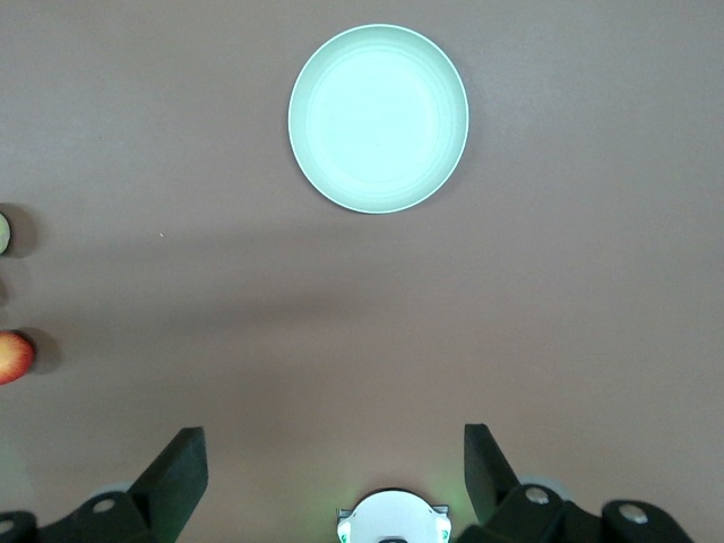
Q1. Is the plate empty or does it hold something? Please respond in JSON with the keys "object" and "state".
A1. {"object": "plate", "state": "empty"}

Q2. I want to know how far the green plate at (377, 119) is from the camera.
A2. 561 millimetres, roughly.

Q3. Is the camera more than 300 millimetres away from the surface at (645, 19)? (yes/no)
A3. yes

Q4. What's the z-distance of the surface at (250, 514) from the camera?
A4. That's 738 millimetres.

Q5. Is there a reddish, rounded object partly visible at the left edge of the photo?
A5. Yes, a reddish, rounded object is partly visible at the left edge.

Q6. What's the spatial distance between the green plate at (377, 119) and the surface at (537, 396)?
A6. The distance is about 468 millimetres.

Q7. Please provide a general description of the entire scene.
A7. The photo shows a plain, greyish-brown surface with a pale green round plate near the top and rounded objects partly cut off at the left edge. Two dark gripper fingers extend into view from the bottom corners, with a rounded white device between them.

